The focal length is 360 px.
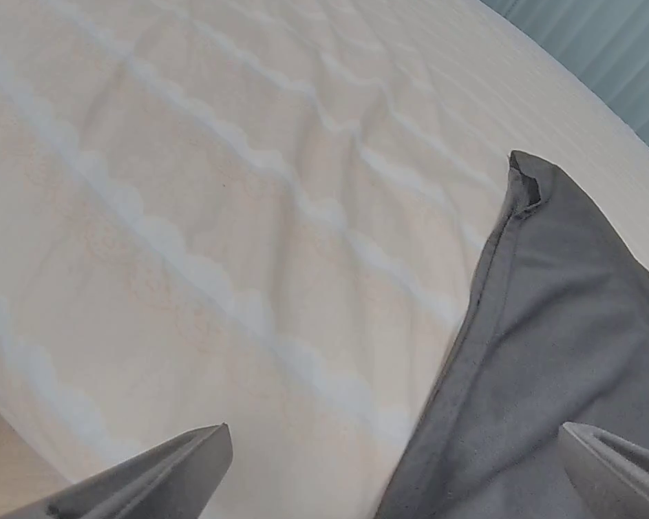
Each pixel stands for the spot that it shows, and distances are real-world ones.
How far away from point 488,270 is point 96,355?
224 mm

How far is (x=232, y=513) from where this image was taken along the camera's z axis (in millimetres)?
116

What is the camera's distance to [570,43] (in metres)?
1.12

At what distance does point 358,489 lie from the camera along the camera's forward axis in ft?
0.43

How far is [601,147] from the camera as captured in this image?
562mm

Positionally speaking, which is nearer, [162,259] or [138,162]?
[162,259]

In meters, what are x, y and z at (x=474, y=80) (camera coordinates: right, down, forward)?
(0.201, -0.251, 0.436)

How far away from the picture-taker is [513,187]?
0.978ft

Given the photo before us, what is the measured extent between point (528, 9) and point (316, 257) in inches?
64.26

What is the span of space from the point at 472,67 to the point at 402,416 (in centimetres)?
51.2

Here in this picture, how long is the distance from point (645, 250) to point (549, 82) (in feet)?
1.71

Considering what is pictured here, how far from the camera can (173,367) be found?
0.443 feet

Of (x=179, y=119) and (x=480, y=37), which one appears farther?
(x=480, y=37)

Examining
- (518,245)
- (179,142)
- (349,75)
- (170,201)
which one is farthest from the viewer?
(349,75)

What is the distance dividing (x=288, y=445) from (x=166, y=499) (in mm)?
70

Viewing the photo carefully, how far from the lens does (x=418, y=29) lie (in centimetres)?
48.0

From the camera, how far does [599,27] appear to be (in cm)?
101.7

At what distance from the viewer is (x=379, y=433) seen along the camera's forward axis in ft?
0.48

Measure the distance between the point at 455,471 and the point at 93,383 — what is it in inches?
6.17

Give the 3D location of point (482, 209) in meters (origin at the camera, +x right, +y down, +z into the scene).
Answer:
(0.125, -0.040, 0.266)

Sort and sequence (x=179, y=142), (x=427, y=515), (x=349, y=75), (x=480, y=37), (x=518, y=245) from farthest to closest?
(x=480, y=37) → (x=349, y=75) → (x=518, y=245) → (x=179, y=142) → (x=427, y=515)

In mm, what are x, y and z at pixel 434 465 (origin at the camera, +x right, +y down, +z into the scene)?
(47, 94, 142)

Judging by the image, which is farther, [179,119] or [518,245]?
[518,245]
